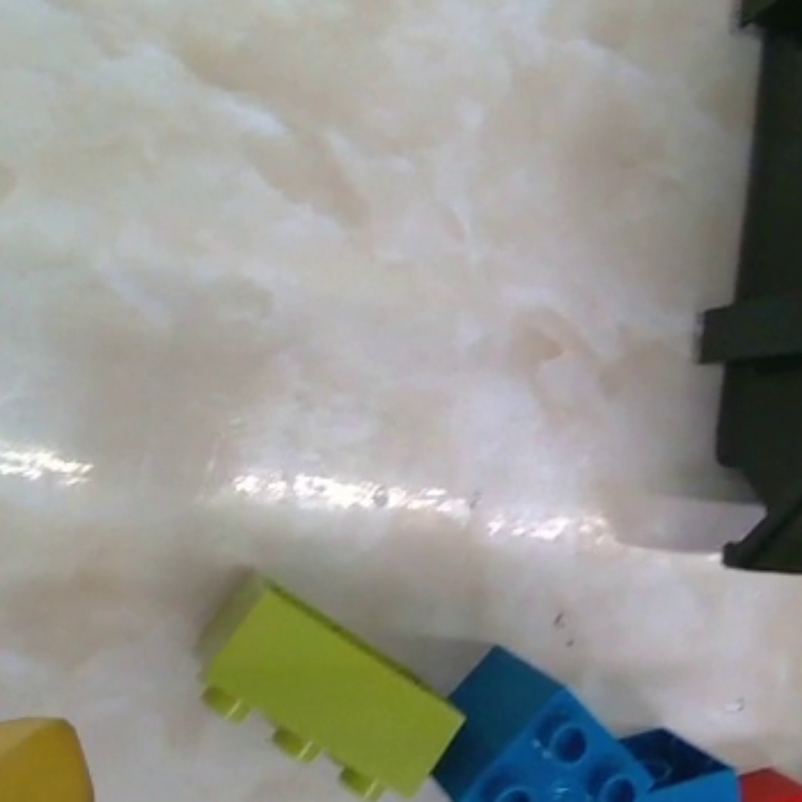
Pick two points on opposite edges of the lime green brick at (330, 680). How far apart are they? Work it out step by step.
Physical size ≈ 2.5 cm
Endpoints: (287, 750), (357, 640)
Size in pixels = sqrt((357 - 287)^2 + (750 - 640)^2) = 130 px
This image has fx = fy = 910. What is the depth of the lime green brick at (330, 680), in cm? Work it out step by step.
Distance = focal length * physical size / size in pixels = 910 * 2.5 / 130 = 17.5 cm
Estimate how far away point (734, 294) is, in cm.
24.0
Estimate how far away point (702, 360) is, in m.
0.23
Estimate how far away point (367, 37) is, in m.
0.20
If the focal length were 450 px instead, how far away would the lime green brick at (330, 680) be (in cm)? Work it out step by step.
Distance = focal length * physical size / size in pixels = 450 * 2.5 / 130 = 8.7 cm
